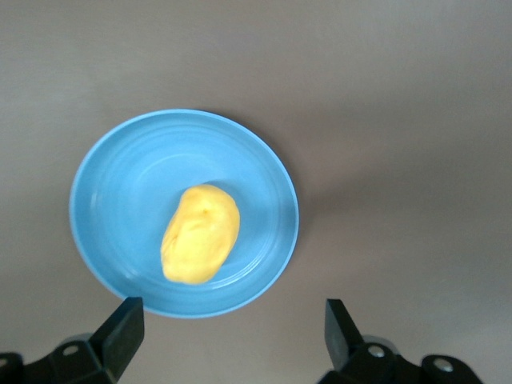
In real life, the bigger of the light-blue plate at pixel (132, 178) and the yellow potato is the light-blue plate.
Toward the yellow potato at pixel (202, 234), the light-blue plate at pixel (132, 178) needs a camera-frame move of 69 mm to the right, 46 mm down and 31 mm back.
